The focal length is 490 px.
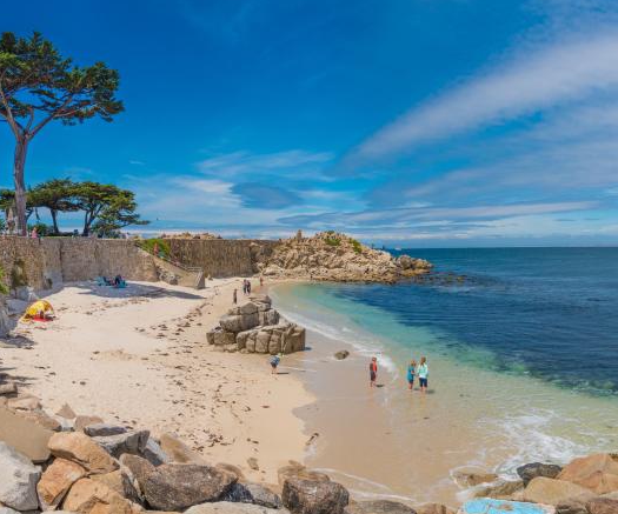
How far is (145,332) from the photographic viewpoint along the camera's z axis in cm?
2680

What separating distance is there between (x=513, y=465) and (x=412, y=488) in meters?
3.43

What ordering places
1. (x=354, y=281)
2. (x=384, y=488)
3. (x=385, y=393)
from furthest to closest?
(x=354, y=281) → (x=385, y=393) → (x=384, y=488)

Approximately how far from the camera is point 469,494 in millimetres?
12068

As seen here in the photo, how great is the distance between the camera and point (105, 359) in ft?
65.0

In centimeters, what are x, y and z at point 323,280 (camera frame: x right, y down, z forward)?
(218, 364, 7517)

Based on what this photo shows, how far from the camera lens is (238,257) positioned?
73.6 meters

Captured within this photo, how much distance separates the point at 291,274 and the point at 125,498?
70657 mm

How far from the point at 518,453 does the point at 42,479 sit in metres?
12.8

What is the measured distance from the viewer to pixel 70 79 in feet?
111

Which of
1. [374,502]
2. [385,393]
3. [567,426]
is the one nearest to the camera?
[374,502]

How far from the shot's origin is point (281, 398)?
18876 mm

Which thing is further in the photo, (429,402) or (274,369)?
(274,369)

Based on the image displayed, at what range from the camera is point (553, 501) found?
10.7 meters

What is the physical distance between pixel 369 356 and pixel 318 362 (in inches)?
123

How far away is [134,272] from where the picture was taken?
154 feet

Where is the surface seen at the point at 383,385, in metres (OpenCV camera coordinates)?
(3.15, 5.45, 20.82)

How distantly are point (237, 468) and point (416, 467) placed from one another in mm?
5239

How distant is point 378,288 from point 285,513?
5660cm

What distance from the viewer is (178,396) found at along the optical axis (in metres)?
16.9

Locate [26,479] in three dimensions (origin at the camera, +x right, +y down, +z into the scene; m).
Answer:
(-3.64, 2.87, 6.37)

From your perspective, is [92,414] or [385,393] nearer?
[92,414]
